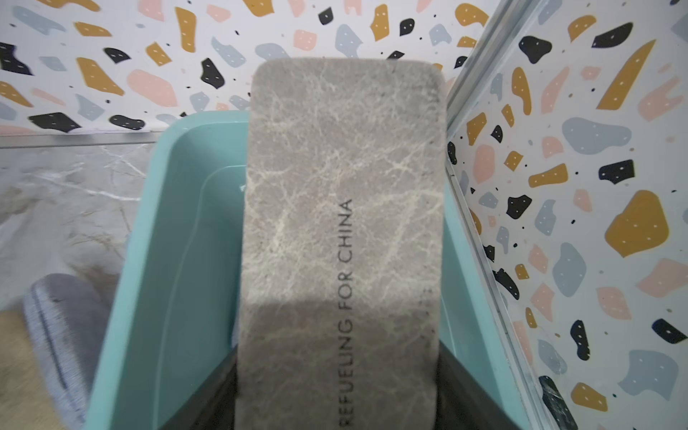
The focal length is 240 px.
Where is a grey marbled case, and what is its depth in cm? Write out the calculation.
Location: (342, 186)
Edge pixels: (243, 242), (441, 249)
Apparent size = sqrt((441 - 243)^2 + (249 - 242)^2) = 198 px
Real size: about 6.0 cm
Depth = focal length * real size / apparent size = 240 * 6.0 / 198 = 7.3 cm
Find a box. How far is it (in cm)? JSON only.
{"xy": [149, 260], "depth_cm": 14.9}
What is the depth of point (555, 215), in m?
0.306
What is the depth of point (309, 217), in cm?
7.2
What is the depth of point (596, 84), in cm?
24.6
